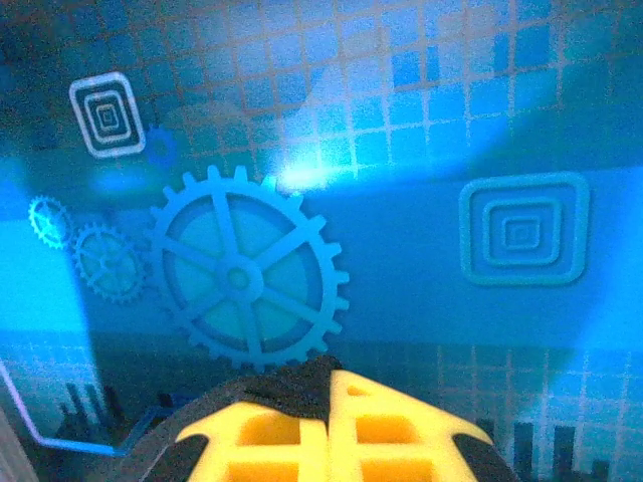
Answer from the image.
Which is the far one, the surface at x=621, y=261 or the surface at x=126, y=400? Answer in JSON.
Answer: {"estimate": "surface at x=126, y=400"}
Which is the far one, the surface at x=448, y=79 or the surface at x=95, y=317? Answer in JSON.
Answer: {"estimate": "surface at x=95, y=317"}
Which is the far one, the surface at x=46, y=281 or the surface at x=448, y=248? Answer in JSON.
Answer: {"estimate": "surface at x=46, y=281"}
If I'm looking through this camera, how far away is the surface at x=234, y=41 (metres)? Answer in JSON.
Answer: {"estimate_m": 0.397}
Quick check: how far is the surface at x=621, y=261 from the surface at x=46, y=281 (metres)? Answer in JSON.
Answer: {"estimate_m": 0.750}
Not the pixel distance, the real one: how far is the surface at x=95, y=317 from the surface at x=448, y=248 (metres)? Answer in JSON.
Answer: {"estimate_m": 0.530}
